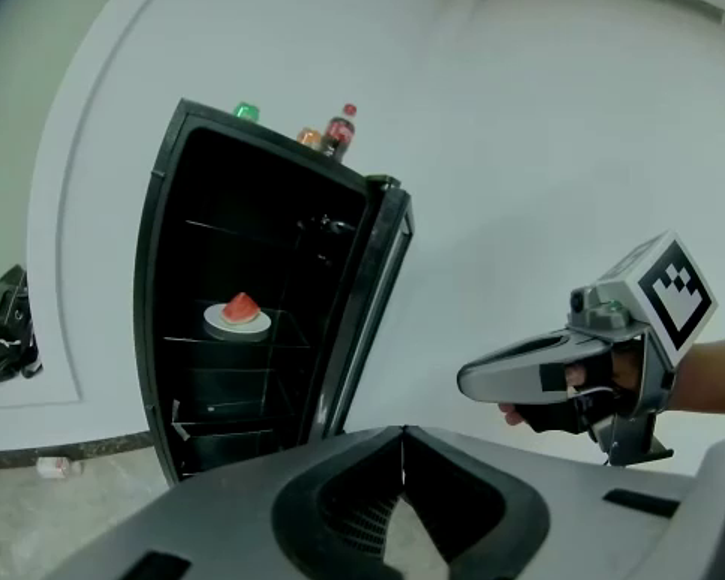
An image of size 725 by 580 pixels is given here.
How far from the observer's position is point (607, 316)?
98 millimetres

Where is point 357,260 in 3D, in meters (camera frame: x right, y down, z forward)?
(-0.011, -0.061, 0.463)

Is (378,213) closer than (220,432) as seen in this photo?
Yes

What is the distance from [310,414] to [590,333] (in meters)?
0.578

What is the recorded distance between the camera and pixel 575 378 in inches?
3.93

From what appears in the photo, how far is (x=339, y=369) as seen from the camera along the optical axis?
480 mm

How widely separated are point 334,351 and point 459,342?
1.403 ft

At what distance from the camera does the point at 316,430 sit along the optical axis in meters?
0.515

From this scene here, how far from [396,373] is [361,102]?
3.280 ft

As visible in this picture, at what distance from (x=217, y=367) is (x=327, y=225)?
578 millimetres

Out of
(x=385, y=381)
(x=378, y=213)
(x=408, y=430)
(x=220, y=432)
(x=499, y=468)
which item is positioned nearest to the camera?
(x=499, y=468)

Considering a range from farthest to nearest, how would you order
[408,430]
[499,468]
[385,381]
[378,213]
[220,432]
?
[385,381] → [220,432] → [378,213] → [408,430] → [499,468]

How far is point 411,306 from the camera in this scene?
0.807 meters

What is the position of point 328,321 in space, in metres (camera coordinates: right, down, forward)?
(-0.074, 0.068, 0.493)

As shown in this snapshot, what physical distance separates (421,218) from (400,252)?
15.6cm

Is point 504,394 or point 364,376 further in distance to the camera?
point 364,376

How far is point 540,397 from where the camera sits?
10.9 centimetres

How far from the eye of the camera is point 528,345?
168 millimetres

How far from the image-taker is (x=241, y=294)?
0.513 metres

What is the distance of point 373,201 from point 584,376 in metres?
0.436

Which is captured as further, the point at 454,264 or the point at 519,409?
the point at 454,264

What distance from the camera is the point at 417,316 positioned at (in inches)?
30.97

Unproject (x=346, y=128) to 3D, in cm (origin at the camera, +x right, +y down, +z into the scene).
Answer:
(-4.5, -35.5, 45.3)
